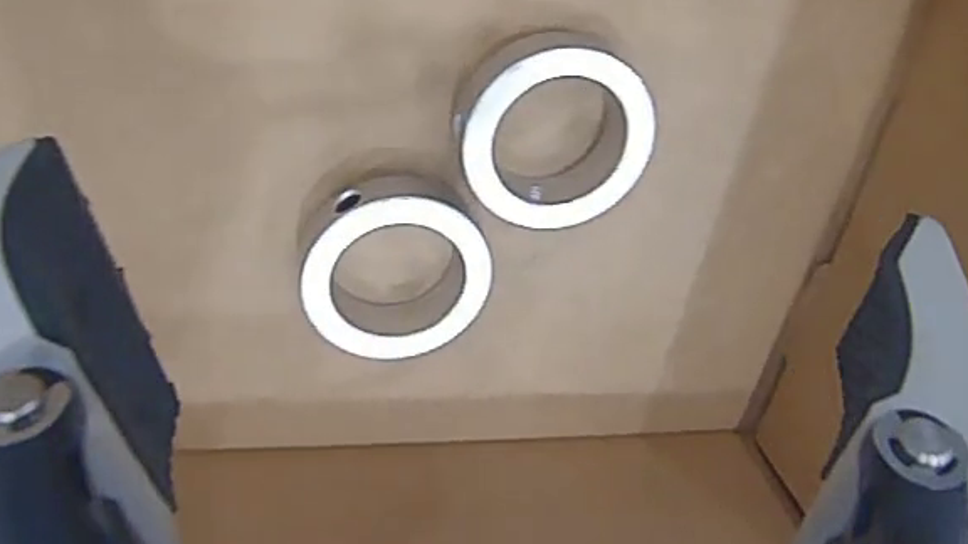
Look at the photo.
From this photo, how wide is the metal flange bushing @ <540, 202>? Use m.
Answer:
Approximately 0.051 m
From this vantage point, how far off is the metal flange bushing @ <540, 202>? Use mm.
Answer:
Approximately 209 mm
